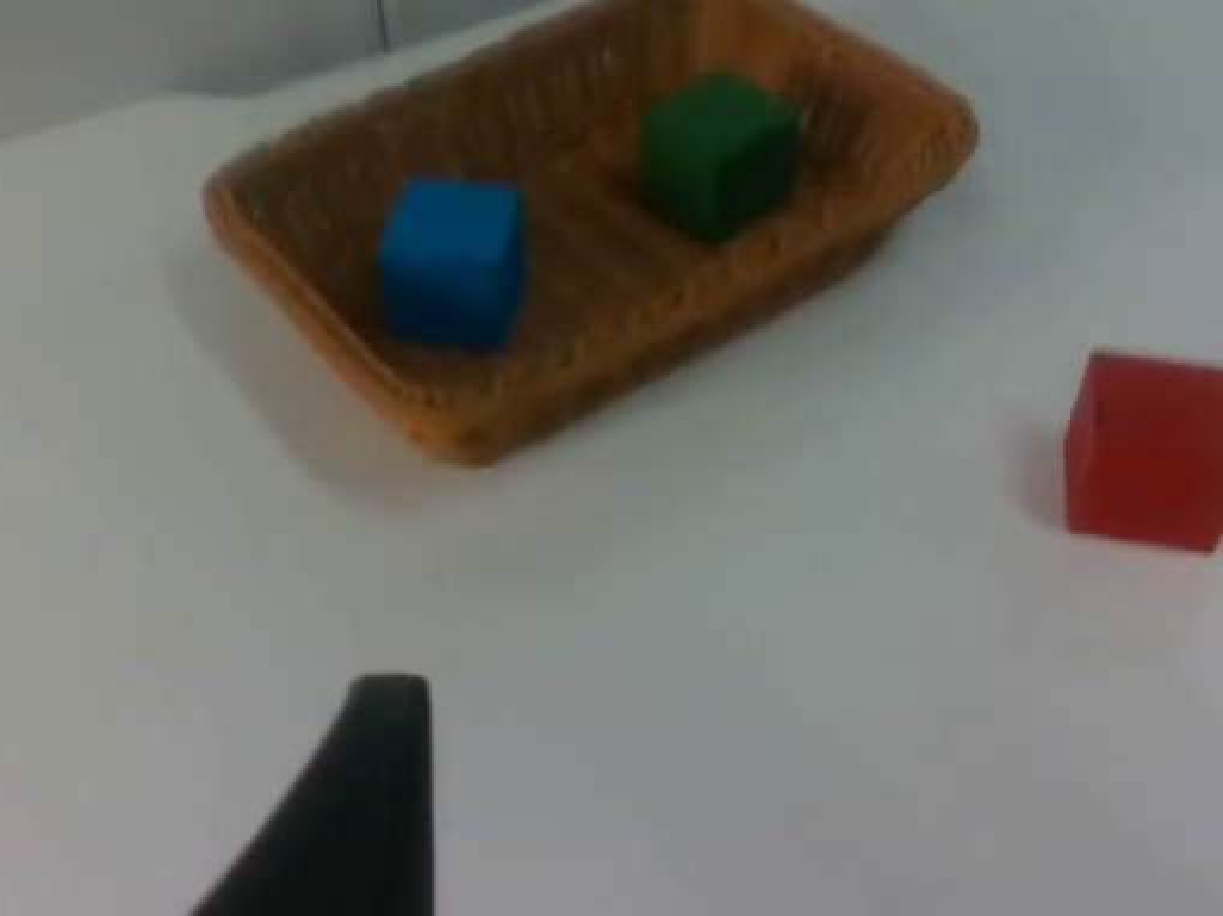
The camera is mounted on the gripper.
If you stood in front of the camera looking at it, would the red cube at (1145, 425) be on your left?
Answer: yes
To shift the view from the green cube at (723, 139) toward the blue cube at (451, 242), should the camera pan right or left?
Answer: left
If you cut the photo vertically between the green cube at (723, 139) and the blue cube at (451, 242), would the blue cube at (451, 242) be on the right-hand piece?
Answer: no
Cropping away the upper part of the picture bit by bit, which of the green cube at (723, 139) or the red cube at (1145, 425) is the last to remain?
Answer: the red cube
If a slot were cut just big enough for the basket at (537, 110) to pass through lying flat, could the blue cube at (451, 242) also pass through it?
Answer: yes
